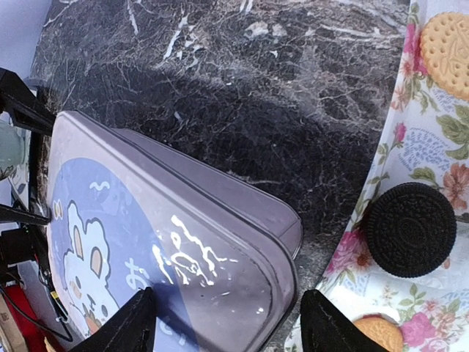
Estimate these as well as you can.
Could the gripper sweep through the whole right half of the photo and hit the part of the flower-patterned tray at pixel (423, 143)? yes
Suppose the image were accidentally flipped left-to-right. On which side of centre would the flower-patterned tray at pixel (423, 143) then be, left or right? left
